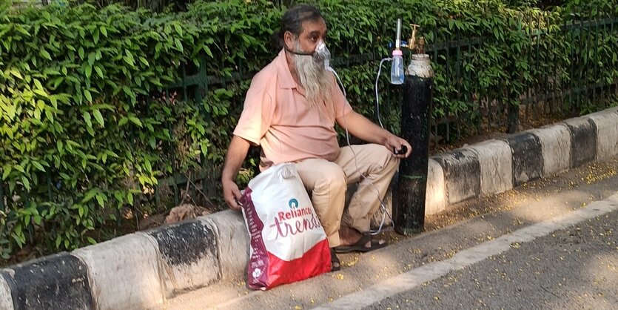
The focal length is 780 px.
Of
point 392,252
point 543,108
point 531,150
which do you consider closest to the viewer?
point 392,252

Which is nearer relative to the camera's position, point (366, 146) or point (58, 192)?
point (58, 192)

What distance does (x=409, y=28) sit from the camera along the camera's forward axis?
17.0 ft

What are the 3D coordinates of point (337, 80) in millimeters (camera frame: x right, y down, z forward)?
(172, -456, 4770)

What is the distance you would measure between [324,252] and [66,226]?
1.29 m

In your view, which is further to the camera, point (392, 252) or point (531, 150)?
point (531, 150)

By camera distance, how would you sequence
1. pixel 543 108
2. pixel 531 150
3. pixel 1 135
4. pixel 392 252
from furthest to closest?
pixel 543 108 > pixel 531 150 > pixel 392 252 > pixel 1 135

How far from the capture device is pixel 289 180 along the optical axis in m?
3.89

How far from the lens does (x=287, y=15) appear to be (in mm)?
4199

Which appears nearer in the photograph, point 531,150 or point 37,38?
point 37,38

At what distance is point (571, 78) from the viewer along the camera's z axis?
6.53 metres

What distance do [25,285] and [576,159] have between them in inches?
169

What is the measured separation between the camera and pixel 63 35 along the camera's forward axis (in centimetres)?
365

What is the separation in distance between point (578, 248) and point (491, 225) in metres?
0.58

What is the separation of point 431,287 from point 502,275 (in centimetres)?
41

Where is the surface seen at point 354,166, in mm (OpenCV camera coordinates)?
(262, 66, 4441)

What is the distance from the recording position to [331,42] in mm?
4773

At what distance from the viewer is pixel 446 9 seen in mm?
5488

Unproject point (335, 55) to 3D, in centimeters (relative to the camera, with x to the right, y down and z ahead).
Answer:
(17, -62, 487)

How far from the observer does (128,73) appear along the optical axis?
3822 mm

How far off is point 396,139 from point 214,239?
123 centimetres

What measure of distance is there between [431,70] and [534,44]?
1.94 metres

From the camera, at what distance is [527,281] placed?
12.8 feet
